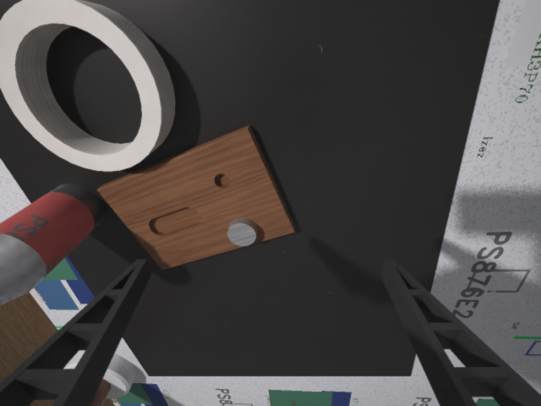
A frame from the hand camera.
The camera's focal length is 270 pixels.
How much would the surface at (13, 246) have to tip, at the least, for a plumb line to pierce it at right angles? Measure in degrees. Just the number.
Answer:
90
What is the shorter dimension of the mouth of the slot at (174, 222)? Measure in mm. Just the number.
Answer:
20
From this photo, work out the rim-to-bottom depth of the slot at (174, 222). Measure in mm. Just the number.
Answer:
4
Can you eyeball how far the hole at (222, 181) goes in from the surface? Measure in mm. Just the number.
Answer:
6
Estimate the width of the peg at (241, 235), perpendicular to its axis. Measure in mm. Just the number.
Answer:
24
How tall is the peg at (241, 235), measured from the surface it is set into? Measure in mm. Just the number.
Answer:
9
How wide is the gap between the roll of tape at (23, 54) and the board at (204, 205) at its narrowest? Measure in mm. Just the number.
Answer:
9
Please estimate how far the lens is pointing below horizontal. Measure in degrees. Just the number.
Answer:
59
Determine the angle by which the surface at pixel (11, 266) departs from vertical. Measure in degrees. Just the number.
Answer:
22
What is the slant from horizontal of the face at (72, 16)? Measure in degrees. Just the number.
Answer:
0
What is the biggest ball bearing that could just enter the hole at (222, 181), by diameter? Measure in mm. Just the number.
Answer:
12
